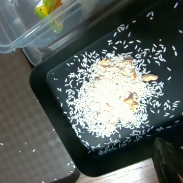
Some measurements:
fingertips to the black tray at (45, 87) ... 19.1 centimeters
